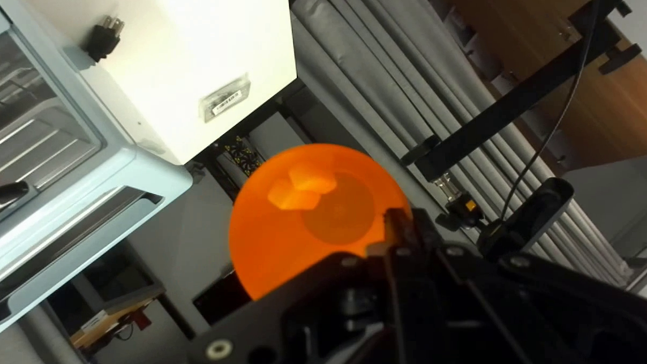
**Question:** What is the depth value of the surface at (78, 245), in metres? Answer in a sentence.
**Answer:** The camera is separated from the surface at (78, 245) by 0.43 metres.

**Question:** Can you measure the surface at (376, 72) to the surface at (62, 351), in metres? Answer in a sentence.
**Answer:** The direct distance between the surface at (376, 72) and the surface at (62, 351) works out to 1.66 metres.

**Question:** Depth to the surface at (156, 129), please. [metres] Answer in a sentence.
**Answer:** The z-distance from the camera to the surface at (156, 129) is 0.74 metres.

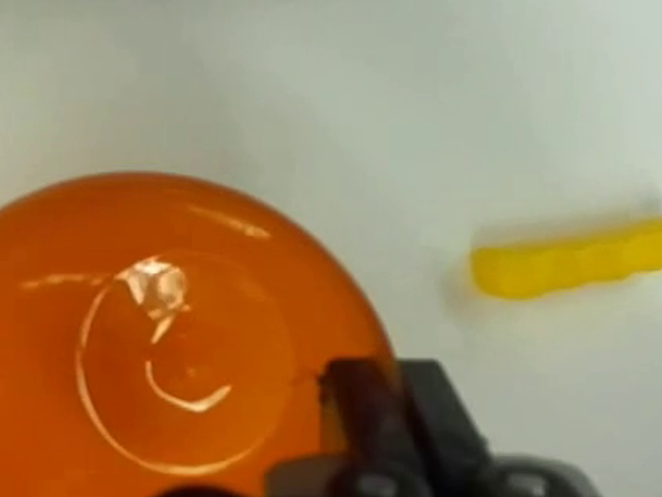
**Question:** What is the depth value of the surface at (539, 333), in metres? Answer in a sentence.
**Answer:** The camera is separated from the surface at (539, 333) by 0.28 metres.

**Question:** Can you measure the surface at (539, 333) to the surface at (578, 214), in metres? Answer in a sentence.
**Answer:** The direct distance between the surface at (539, 333) and the surface at (578, 214) works out to 0.03 metres.

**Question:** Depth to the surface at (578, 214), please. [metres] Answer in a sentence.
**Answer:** The z-distance from the camera to the surface at (578, 214) is 0.28 metres.

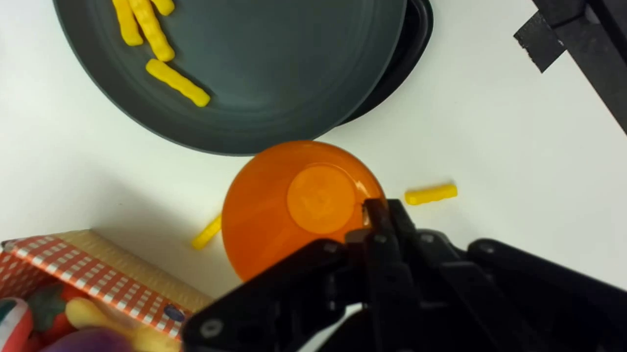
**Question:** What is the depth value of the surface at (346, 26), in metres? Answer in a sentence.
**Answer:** The camera is separated from the surface at (346, 26) by 0.30 metres.

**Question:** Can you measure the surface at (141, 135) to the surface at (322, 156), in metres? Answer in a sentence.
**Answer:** The direct distance between the surface at (141, 135) and the surface at (322, 156) works out to 0.22 metres.

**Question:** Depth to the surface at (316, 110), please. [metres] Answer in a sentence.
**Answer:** The z-distance from the camera to the surface at (316, 110) is 0.30 metres.

